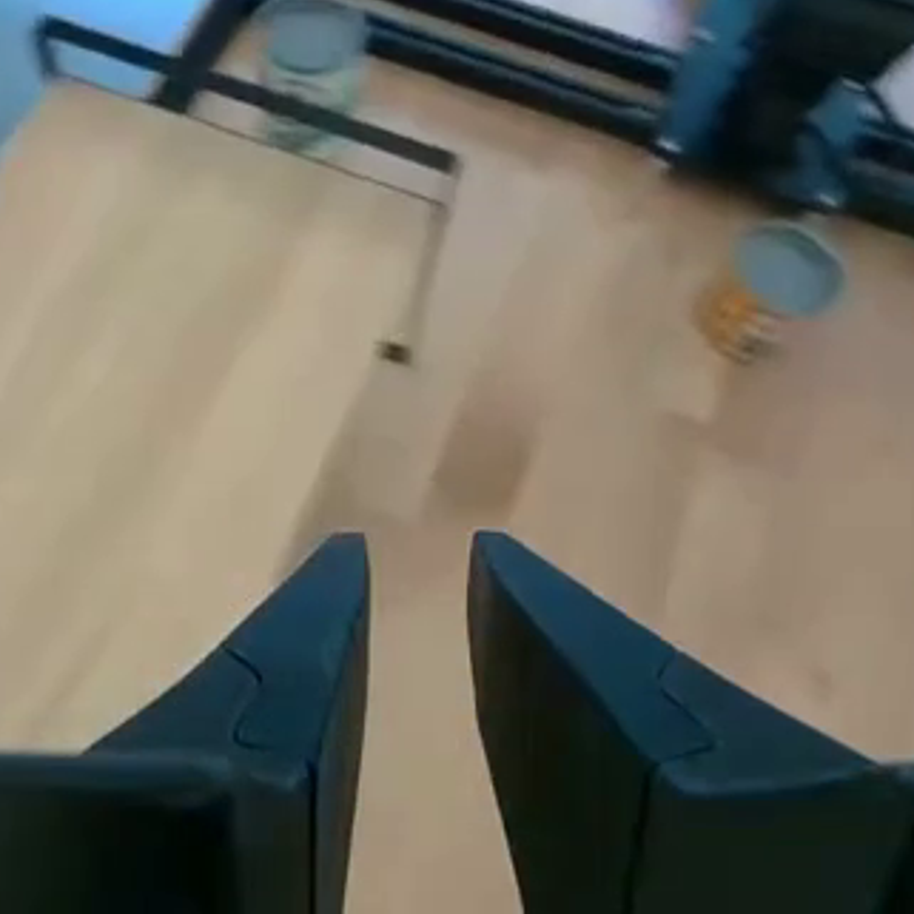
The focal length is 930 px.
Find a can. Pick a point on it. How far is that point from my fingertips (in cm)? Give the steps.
Where the fingertips would meet: pixel (412, 572), depth ≈ 11.0 cm
Can: pixel (778, 286), depth ≈ 52.1 cm
Ahead = object depth - fingertip depth = 52.1 - 11.0 = 41.1 cm
Right of the fingertips ≈ 24.7 cm
Down from the fingertips ≈ -9.0 cm
Straight-line distance = √(ahead² + right² + down²) = √(41.1² + 24.7² + (-9.0)²) = 48.8 cm
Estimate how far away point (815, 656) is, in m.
0.488
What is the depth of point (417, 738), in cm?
46.1
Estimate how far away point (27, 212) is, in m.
0.407
